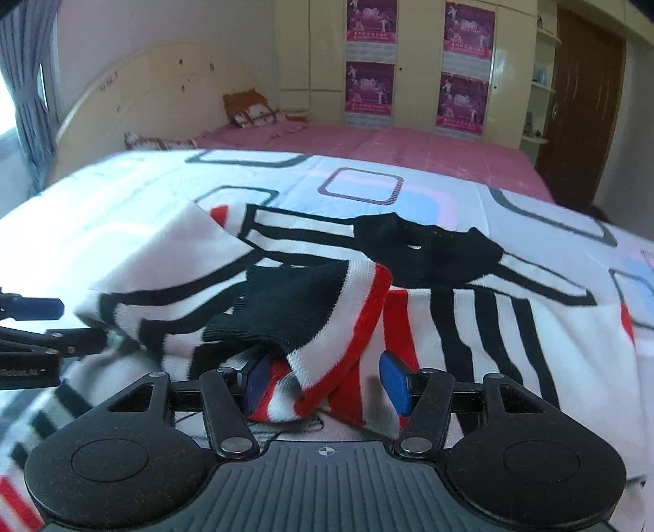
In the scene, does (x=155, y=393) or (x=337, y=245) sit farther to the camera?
(x=337, y=245)

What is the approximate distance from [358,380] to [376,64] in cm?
241.5

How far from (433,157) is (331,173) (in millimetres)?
981

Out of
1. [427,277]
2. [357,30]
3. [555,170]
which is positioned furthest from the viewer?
[555,170]

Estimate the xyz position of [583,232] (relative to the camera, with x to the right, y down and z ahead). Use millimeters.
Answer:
(392, -59, 342)

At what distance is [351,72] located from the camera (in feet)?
6.64

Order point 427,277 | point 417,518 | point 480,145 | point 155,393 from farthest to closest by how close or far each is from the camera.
point 480,145, point 427,277, point 155,393, point 417,518

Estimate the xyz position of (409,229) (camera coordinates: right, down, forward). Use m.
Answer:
(0.085, -0.037, 0.304)

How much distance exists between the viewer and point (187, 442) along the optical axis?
5.1cm

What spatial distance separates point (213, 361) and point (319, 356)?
6.4cm

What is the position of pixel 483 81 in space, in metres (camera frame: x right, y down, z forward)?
(1.162, -1.397, 1.748)

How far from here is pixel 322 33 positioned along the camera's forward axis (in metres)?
1.87

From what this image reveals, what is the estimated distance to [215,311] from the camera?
20.1 cm

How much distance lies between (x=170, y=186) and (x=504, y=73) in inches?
94.11

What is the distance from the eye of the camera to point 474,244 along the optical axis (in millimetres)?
281

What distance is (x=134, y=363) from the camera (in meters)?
0.17

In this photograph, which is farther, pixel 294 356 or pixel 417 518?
pixel 294 356

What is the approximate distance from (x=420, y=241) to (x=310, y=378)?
0.631 feet

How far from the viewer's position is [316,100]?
2232 mm

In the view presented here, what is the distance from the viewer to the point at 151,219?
1.120 ft

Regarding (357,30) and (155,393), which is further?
(357,30)

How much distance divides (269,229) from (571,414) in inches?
12.27

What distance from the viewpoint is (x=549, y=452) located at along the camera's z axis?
42 mm
